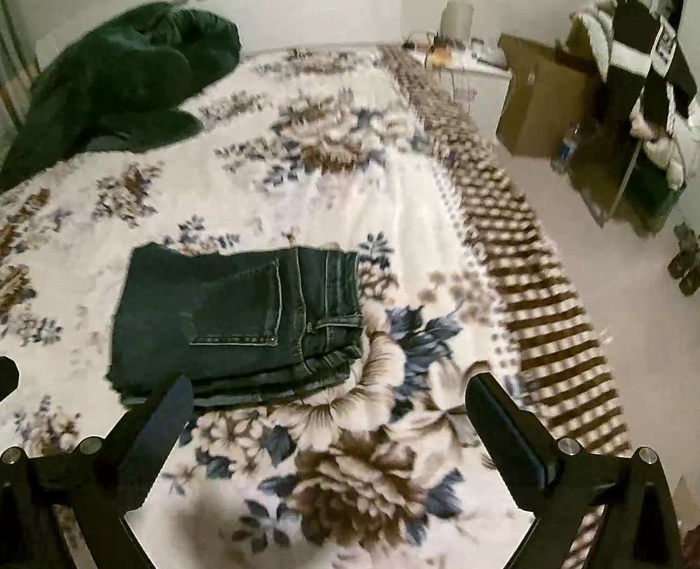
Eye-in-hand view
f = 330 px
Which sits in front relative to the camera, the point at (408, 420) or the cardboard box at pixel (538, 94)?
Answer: The point at (408, 420).
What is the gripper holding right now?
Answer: The gripper isn't holding anything; its jaws are open and empty.
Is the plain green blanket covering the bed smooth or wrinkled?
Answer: The blanket covering the bed isn't plain green; it is cream with a floral pattern.
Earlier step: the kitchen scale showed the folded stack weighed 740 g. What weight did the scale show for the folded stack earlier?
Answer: The scale showed 740 g for the folded stack.
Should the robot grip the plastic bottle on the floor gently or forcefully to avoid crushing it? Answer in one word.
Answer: Gently
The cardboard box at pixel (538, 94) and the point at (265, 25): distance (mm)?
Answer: Approximately 1383 mm.
